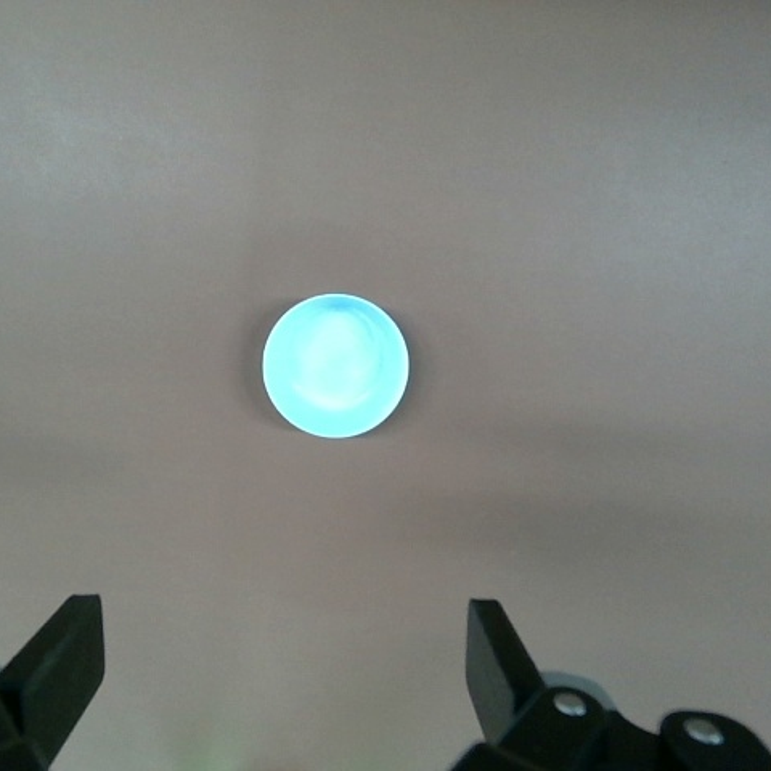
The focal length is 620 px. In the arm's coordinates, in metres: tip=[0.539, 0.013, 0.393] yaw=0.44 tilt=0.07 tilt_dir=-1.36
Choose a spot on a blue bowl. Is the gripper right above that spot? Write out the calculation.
Blue bowl: at (336, 357)
Going straight down, the gripper lands at: (321, 375)
Gap right in the image ≈ 0.013 m
Gap up in the image ≈ 0.016 m
Image right, in the arm's axes = (cos(yaw), sin(yaw)) = (cos(0.44), sin(0.44)) = (0.905, 0.426)
Image up, in the arm's axes = (-sin(yaw), cos(yaw)) = (-0.426, 0.905)
Move = gap right * image right + gap up * image up = 0.013 * (0.905, 0.426) + 0.016 * (-0.426, 0.905) = (0.005, 0.020) m
Goal = tip + move = (0.539, 0.013) + (0.005, 0.020) = (0.544, 0.033) m
Distance to move = sqrt(0.005^2 + 0.020^2) = 0.021 m
Lined up (within 0.02 m)? 0.021 >= 0.02, so no
